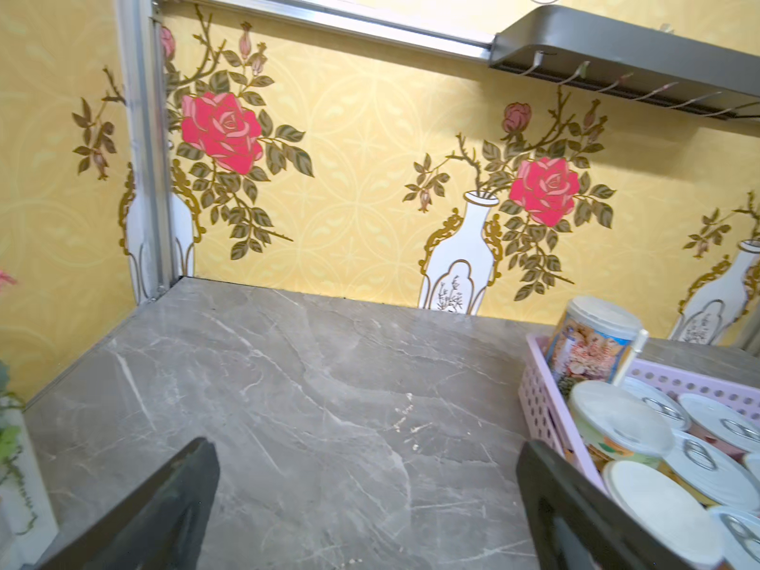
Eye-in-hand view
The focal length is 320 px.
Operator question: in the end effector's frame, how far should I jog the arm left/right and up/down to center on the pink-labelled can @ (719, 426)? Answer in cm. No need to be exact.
37 right, 19 down
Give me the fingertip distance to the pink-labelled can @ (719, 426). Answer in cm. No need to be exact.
44
